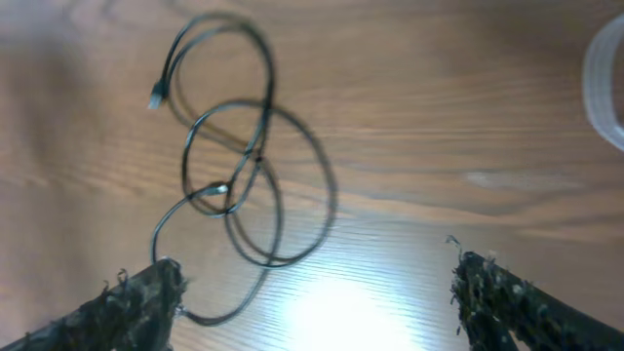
measured depth of the spot at (461,97) - 28 cm
deeper object, the spot at (262,296) vs the spot at (519,236) - The spot at (262,296)
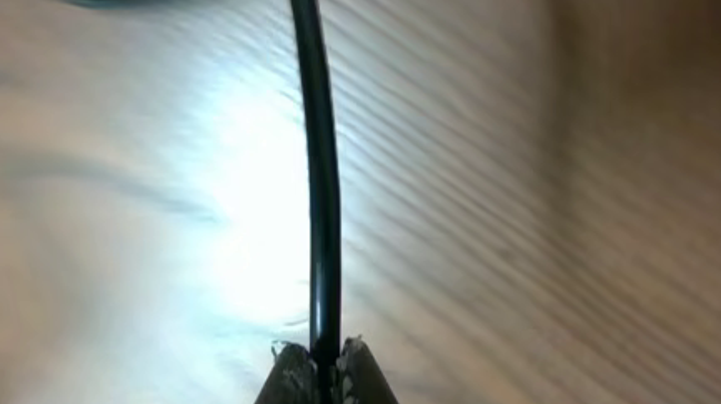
measured depth of the spot at (124,344) - 22 cm
deeper object, the spot at (343,177) vs the spot at (537,25) - The spot at (343,177)
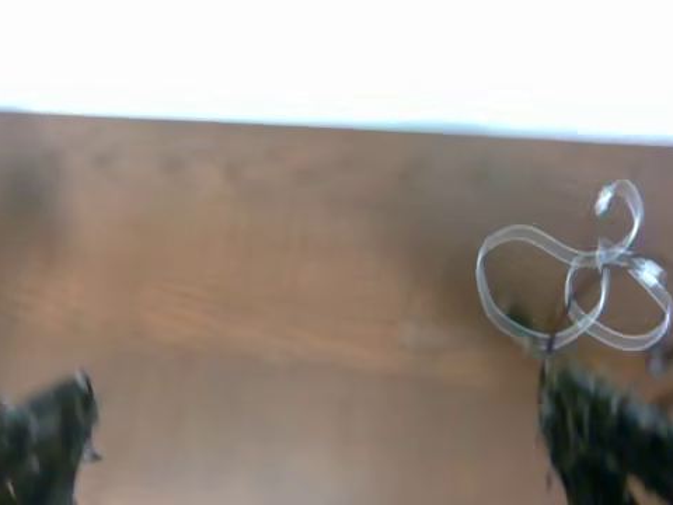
measured depth of the spot at (226,470) - 44 cm
